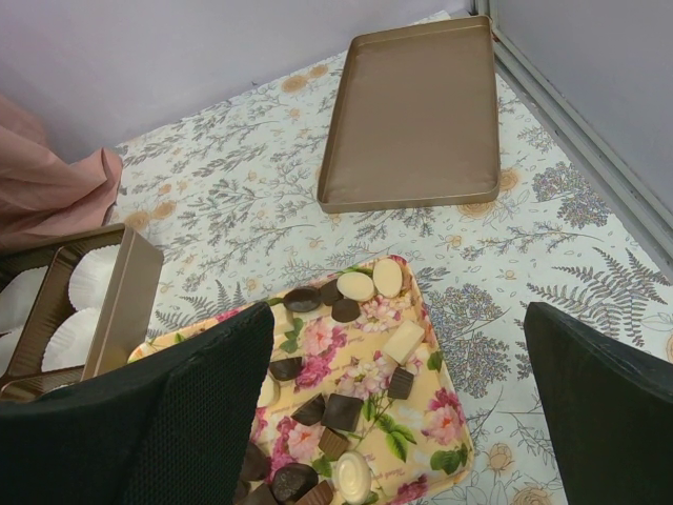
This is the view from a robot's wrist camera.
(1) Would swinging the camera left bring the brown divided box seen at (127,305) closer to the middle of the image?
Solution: yes
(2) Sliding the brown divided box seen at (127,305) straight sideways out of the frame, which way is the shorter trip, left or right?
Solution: left
